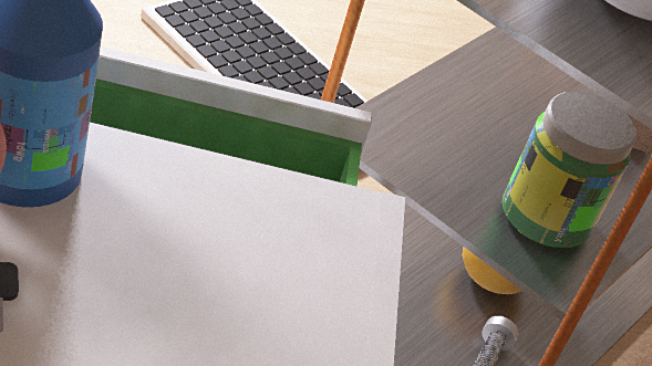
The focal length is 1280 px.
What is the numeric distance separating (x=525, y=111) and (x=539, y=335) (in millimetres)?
212

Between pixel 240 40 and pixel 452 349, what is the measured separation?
43.7 centimetres

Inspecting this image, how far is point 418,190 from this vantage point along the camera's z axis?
0.99 metres

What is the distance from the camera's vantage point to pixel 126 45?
1.34 metres

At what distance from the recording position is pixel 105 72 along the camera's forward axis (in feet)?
2.99

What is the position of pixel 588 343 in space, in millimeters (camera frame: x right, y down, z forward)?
(240, 147, 1170)

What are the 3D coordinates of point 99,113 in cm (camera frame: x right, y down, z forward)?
(-16.5, -5.1, 92.8)

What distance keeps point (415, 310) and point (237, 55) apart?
36.3 cm

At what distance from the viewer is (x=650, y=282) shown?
1.25 metres

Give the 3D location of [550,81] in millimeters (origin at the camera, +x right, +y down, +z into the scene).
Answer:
(201, -91, 1141)

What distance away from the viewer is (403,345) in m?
1.11

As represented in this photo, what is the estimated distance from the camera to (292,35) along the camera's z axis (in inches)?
55.20

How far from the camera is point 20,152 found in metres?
0.72

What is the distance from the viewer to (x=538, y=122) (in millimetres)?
947

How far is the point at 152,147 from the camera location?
0.82m
